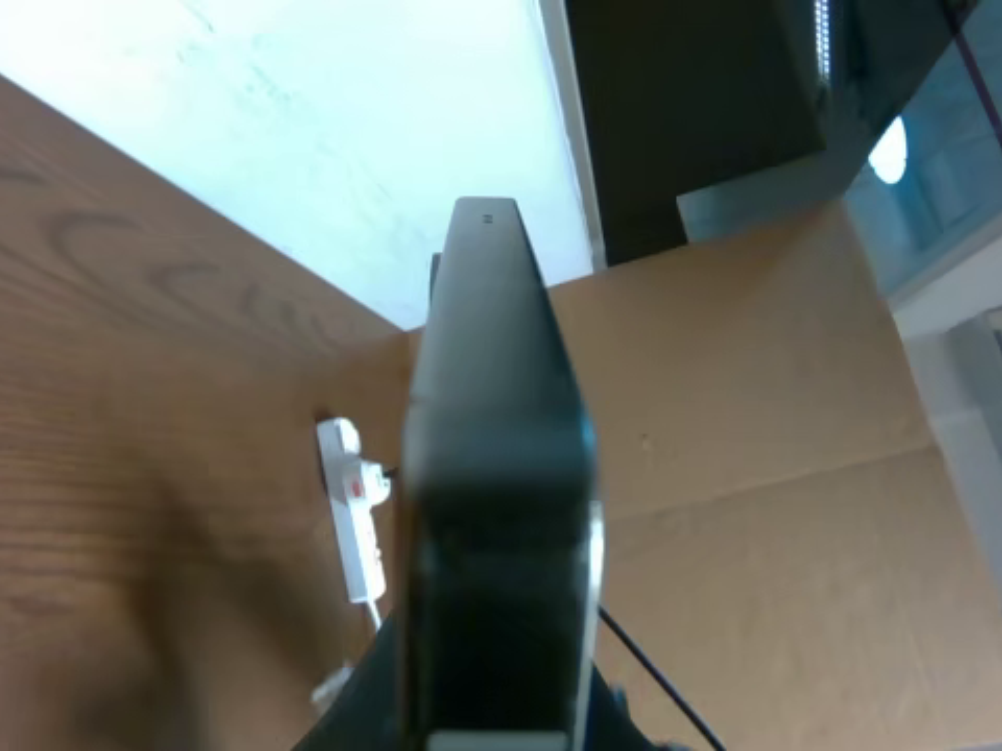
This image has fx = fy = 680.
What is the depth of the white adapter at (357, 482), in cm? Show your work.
Real size ≈ 20.2 cm
Edge pixels: (344, 420), (380, 594)
Apparent size = √((380 - 344)² + (594 - 420)²) = 178 px
Distance from the camera = focal length × real size / apparent size = 680 × 20.2 / 178 = 77.2 cm
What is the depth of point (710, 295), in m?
1.095
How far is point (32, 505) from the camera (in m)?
0.386
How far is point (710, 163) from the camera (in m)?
1.019
